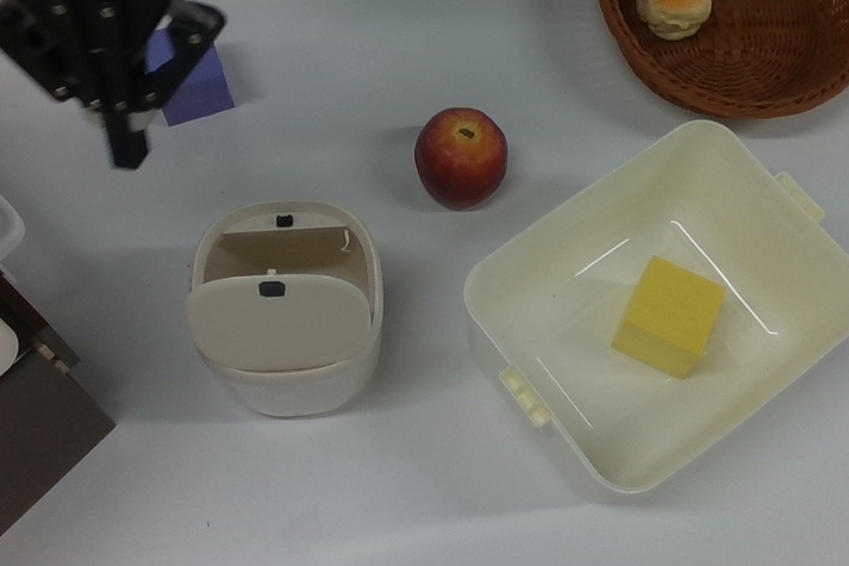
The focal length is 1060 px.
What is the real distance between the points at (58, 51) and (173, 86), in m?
0.074
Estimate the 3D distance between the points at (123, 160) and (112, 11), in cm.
10.1
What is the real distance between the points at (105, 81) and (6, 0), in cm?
6.5
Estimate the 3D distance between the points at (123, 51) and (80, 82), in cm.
3.9
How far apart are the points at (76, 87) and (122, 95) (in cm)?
2.9
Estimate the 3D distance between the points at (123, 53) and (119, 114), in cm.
4.5
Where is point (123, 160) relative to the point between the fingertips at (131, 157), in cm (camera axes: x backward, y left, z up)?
1.0, 0.2, -0.1
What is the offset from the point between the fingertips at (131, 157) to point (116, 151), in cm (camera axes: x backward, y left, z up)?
1.5, 0.4, 0.3
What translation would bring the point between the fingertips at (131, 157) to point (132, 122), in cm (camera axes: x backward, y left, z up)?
2.4, -0.7, 1.9
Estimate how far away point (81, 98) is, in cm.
57.6
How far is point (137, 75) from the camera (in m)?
0.579
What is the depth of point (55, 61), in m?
0.582
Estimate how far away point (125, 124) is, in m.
0.576
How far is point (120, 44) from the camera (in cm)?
53.9
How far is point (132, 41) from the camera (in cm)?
54.4
